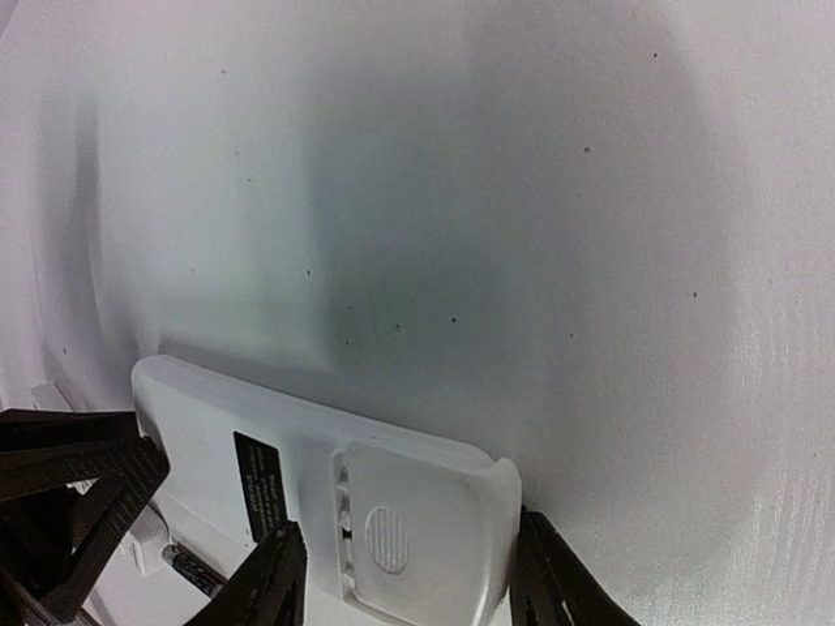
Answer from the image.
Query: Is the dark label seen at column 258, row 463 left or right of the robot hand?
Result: Left.
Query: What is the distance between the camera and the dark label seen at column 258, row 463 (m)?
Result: About 0.107m.
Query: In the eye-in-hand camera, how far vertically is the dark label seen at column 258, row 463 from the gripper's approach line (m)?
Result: Up: 0.006m.
